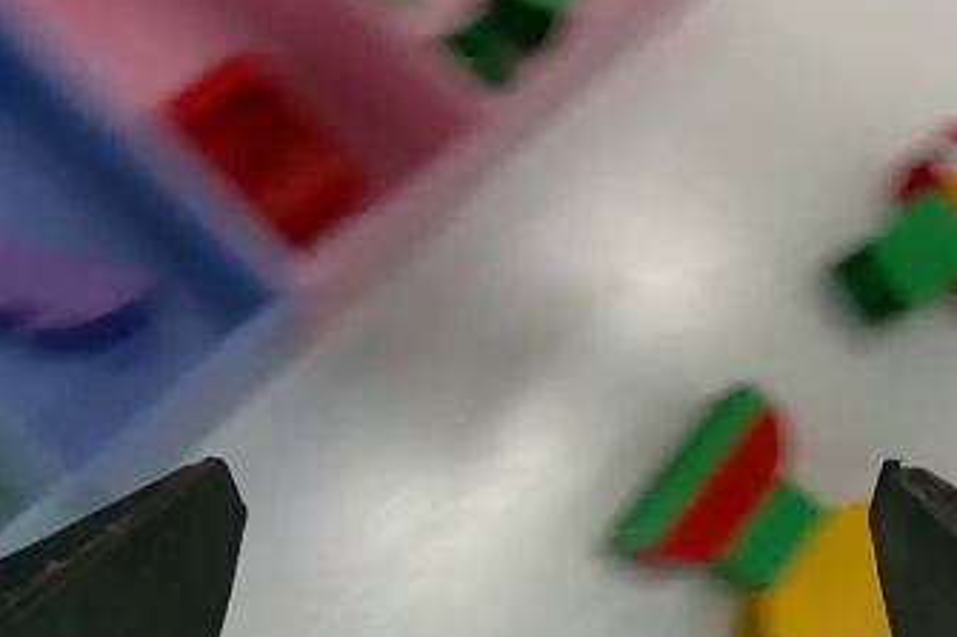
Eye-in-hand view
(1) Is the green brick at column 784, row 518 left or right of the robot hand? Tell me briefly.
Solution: Hmm, right.
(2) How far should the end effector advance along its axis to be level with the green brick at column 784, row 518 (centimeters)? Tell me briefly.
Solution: 10cm more.
